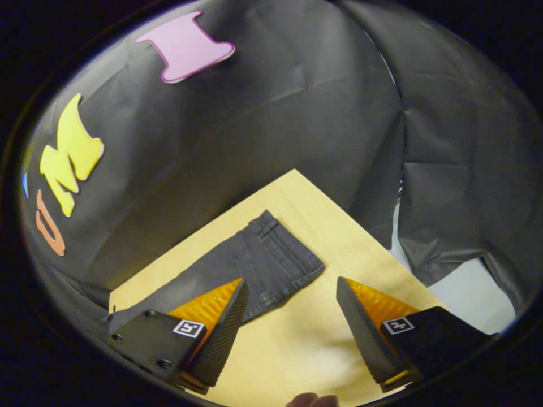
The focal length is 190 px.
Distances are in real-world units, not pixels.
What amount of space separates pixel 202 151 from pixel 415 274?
101.4 centimetres

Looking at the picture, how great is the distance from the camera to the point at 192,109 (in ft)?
0.81

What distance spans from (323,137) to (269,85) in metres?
0.17

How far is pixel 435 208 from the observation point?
0.49 meters

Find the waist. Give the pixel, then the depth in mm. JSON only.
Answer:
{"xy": [289, 257], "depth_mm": 209}

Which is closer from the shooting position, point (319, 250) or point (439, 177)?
point (319, 250)

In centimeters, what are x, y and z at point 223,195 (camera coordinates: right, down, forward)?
(-10.3, -1.9, 37.7)

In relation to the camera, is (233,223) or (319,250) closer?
(319,250)

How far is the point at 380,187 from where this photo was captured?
0.48 meters

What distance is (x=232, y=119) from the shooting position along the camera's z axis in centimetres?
28.2

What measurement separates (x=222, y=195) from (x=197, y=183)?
0.06 meters

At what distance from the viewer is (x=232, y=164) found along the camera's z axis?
1.131 feet

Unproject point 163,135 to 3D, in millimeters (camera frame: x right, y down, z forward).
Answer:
(-191, -134, 252)

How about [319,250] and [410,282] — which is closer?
[410,282]

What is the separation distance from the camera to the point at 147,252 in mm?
366

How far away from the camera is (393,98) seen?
28.9cm

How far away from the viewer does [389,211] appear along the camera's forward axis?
0.64 metres

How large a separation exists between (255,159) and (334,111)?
19.9 cm
